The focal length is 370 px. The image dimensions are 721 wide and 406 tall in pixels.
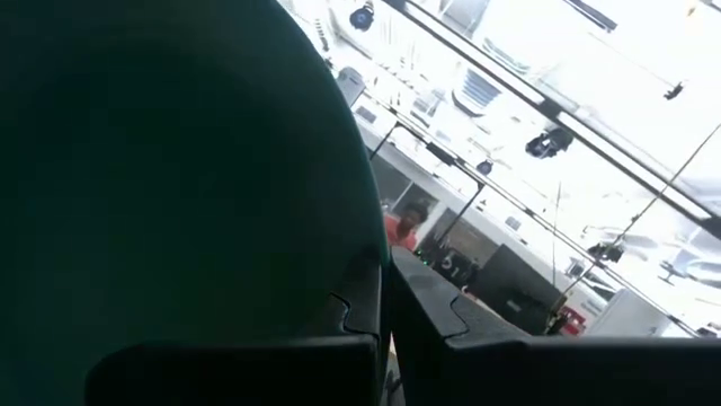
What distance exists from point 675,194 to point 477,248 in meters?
1.75

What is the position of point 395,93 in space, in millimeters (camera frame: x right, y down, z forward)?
(462, -1306, 4482)

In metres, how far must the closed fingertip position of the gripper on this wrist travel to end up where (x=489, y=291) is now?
2.76

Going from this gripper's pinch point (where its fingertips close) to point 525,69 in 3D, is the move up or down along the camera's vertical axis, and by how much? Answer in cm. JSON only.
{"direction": "up", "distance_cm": 100.8}

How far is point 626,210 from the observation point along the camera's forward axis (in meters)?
3.89

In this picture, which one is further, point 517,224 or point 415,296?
point 517,224

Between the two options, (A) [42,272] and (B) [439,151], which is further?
(B) [439,151]

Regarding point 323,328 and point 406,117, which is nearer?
point 323,328

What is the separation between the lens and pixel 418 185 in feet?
13.63

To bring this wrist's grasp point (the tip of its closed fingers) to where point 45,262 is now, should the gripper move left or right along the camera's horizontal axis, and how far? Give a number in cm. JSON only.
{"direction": "left", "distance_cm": 14.3}

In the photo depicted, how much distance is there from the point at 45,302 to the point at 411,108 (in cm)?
453.7

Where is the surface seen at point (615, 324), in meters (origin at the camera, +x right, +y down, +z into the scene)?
(3.400, 1.633, 4.799)

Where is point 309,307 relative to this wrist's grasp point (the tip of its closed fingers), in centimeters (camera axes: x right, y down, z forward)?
(-2.9, 2.2, 3.1)

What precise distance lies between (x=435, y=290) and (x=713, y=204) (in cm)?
402.7

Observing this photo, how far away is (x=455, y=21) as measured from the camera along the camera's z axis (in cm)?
279.7

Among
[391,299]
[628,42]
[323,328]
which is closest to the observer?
[323,328]

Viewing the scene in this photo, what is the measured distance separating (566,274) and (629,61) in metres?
2.76

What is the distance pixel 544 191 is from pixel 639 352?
4825mm

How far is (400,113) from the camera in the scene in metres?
4.50

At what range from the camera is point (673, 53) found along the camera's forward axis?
2.25 meters

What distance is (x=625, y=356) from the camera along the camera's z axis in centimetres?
3.6

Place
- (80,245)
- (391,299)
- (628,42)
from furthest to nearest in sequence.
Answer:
(628,42) → (80,245) → (391,299)

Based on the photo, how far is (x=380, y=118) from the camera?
14.778 ft

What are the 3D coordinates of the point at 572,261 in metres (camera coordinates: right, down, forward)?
(2.586, 0.730, 4.394)

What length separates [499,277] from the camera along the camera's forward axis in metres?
2.63

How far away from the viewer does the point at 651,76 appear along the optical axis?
241.7 centimetres

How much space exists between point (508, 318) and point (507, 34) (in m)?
2.08
